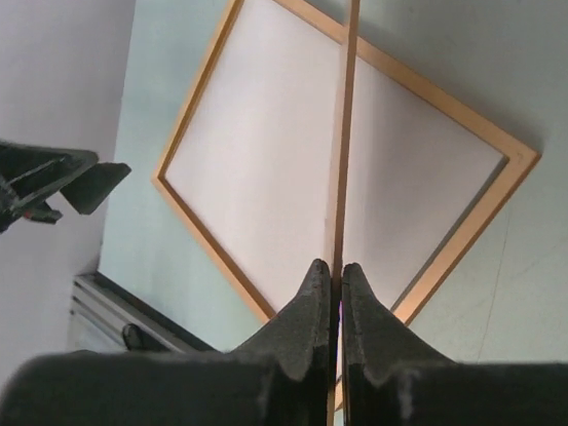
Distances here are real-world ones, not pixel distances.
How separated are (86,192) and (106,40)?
40.1 centimetres

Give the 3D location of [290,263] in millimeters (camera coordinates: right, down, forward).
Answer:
(9, 60, 530)

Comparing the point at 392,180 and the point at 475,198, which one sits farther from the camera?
the point at 392,180

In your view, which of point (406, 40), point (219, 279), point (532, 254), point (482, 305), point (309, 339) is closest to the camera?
point (309, 339)

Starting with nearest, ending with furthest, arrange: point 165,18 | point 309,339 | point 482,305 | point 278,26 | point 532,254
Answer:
point 309,339 → point 532,254 → point 482,305 → point 278,26 → point 165,18

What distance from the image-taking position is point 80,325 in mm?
887

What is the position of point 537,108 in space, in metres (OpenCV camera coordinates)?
(0.214, -0.089, 0.349)

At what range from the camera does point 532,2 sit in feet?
1.157

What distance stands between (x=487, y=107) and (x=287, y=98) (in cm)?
24.0

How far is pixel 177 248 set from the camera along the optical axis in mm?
686

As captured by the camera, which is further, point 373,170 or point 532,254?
point 373,170

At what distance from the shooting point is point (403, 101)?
431 millimetres

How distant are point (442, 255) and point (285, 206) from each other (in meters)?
0.206

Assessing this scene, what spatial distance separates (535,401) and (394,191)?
42.0 centimetres

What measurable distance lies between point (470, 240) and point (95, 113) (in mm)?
721

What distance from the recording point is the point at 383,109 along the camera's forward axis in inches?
17.55

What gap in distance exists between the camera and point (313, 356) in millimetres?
73

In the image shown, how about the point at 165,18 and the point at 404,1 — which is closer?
the point at 404,1

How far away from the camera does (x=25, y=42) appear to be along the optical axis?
752 millimetres

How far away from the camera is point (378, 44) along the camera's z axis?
0.453 m

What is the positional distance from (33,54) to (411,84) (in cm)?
63.6

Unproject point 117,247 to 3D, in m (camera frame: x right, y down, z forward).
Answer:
(-0.280, 0.060, 0.798)

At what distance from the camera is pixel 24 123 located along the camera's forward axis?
0.780 metres
